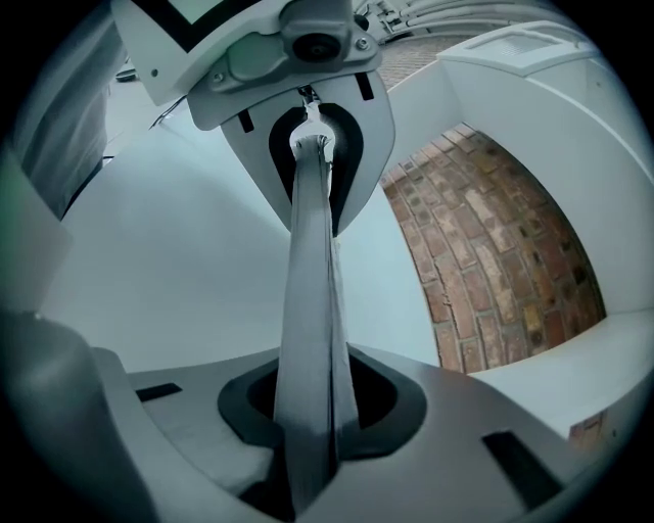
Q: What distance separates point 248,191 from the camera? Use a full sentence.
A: The estimated depth of point 248,191 from the camera is 177 mm.
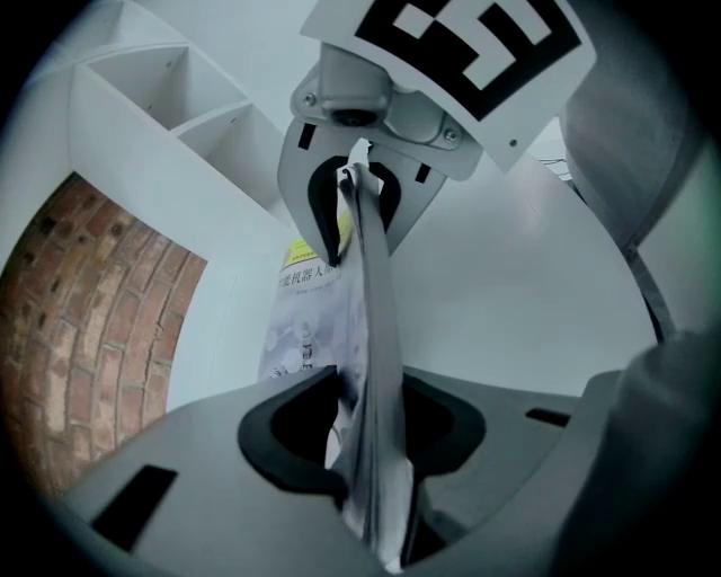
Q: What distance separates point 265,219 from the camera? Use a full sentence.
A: The estimated depth of point 265,219 from the camera is 236 mm.
